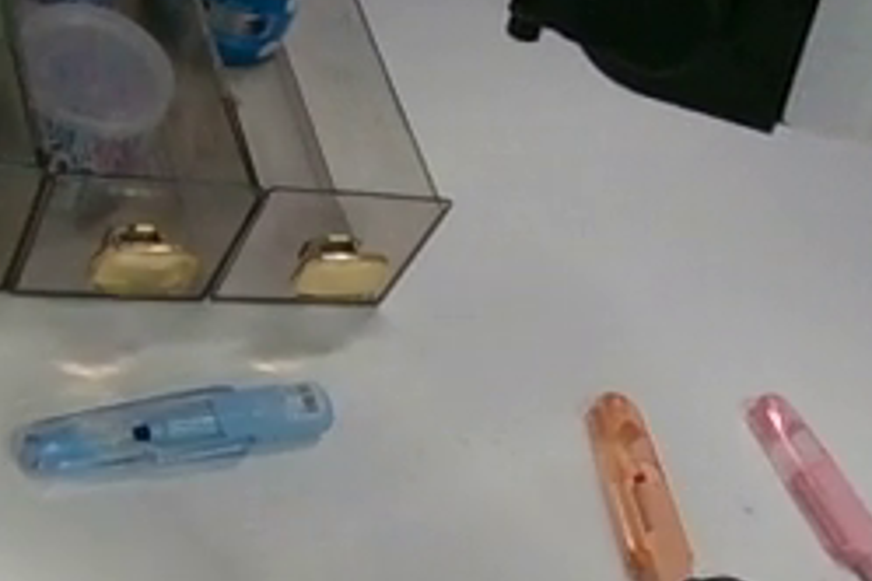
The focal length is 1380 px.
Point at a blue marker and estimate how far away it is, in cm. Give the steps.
Pixel: (211, 425)
Edge pixels: (14, 448), (331, 412)
Apparent size = √((331 − 14)² + (448 − 412)²) = 319 px
Real size ≈ 11.8 cm
Depth = focal length × real size / apparent size = 1380 × 11.8 / 319 = 51.0 cm
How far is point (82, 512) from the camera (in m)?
0.463
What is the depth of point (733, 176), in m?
0.739
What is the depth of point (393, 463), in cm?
53.1
